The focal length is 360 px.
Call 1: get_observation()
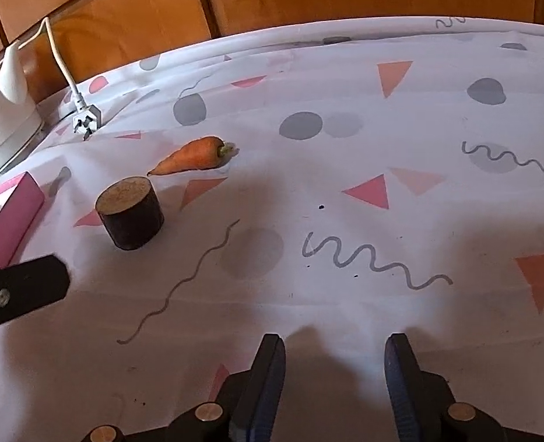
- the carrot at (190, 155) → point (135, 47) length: 30.7 cm
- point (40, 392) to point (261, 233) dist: 14.3 cm
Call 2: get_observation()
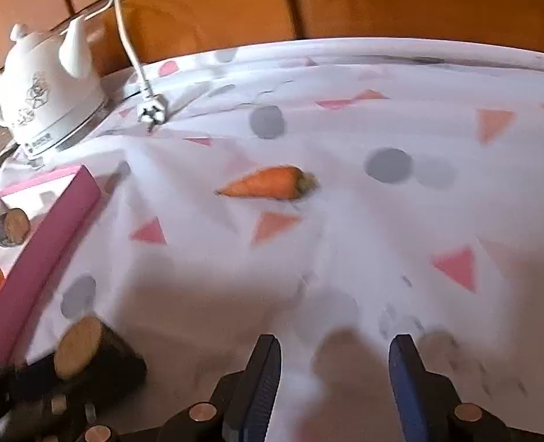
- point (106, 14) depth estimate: 44.2 cm
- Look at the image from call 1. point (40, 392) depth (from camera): 13.7 cm
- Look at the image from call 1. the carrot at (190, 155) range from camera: 23.0 cm
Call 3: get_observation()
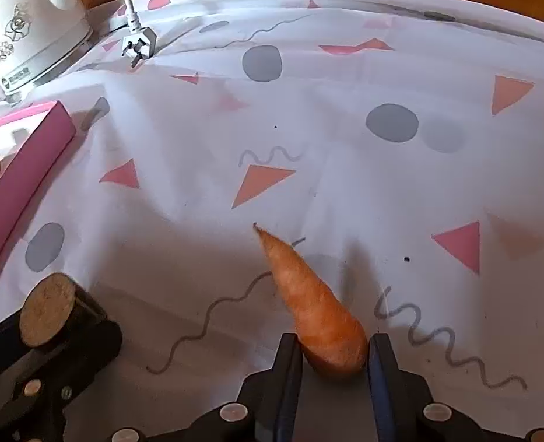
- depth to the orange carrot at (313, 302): 12.2 cm
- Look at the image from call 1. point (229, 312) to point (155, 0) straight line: 41.2 cm
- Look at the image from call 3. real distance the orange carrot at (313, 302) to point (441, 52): 22.0 cm
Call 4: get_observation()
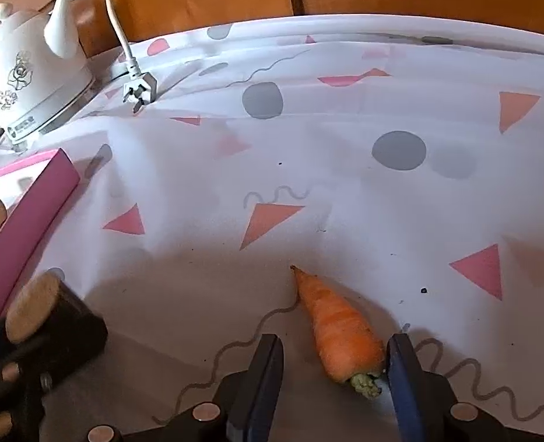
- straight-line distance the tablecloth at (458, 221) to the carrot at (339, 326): 8.1 cm
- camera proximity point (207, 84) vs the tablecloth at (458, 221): the tablecloth at (458, 221)
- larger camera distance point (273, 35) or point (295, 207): point (273, 35)
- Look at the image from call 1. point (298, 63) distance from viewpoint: 32.8 cm
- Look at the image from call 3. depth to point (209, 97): 23.4 cm
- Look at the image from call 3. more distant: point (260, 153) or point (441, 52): point (441, 52)
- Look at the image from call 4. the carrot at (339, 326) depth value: 11.6 cm
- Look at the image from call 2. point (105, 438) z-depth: 6.7 cm
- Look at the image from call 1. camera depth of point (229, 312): 14.8 cm
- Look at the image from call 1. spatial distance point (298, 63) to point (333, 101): 10.0 cm
